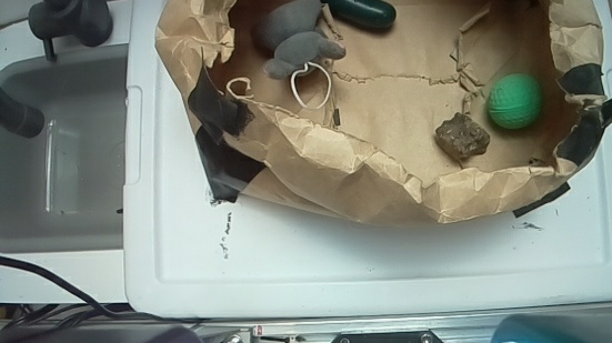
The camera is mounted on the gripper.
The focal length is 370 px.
is the green ball thinner than 4 inches across

yes

How much distance lies between the green ball at (515, 102) and the white table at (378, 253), point to point? A rough figure will do.

6 inches

Depth estimate for the white table, please. A rough figure will do.

11 inches

